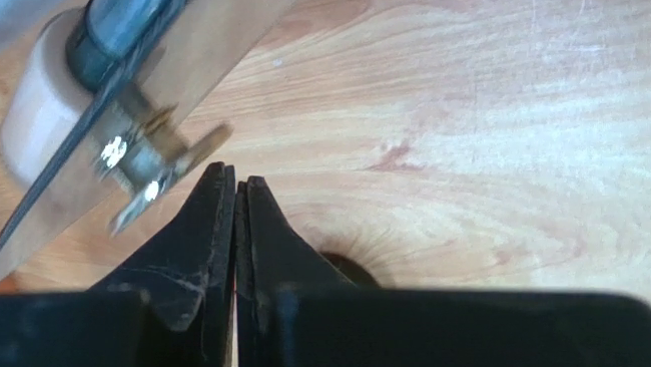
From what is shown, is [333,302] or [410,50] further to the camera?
[410,50]

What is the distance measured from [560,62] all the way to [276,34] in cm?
10.5

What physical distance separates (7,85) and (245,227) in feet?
1.13

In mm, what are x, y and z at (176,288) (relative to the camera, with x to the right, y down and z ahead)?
(-19, 13, 82)

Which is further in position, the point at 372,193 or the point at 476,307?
the point at 372,193

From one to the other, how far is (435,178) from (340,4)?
0.243ft

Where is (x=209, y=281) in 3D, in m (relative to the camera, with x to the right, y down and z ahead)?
(-0.015, 0.013, 0.085)

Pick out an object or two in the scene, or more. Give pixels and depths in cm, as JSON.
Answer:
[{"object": "tan tube", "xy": [38, 116], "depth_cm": 15.3}]

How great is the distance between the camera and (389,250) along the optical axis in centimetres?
28.4

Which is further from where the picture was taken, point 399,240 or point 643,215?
point 399,240

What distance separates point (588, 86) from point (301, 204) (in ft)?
0.45

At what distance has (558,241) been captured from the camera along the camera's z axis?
23.7 centimetres

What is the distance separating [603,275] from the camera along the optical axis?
23.5 centimetres

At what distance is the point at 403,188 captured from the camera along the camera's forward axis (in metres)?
0.26

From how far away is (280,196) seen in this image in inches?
11.91

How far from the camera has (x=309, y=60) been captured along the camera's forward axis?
9.83 inches

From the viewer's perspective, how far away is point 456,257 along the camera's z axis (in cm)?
26.6

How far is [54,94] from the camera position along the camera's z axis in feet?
0.48
